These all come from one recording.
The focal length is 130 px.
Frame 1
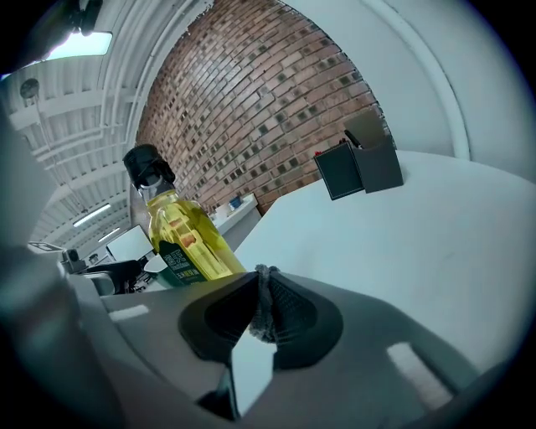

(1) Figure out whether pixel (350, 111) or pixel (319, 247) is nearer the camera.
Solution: Pixel (319, 247)
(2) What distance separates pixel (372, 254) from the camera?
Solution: Approx. 11.3 centimetres
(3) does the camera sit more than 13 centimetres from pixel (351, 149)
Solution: Yes
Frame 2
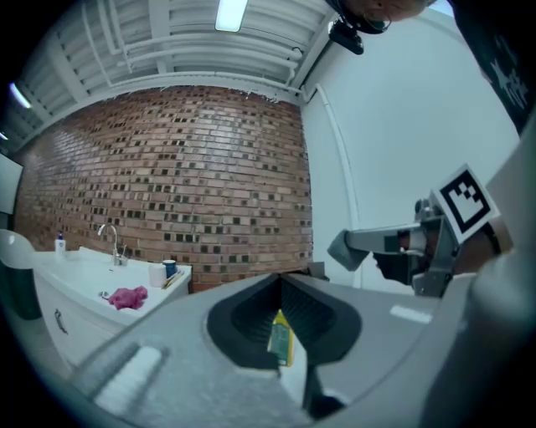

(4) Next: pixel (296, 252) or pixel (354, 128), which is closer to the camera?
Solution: Pixel (354, 128)
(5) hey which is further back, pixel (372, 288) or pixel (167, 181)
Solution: Pixel (167, 181)
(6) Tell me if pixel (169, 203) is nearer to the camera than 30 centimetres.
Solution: No
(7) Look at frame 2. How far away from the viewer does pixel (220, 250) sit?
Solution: Approx. 71.0 centimetres
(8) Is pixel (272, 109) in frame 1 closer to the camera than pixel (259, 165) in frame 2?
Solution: Yes
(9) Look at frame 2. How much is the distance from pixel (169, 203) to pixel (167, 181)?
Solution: Approx. 14.8 centimetres
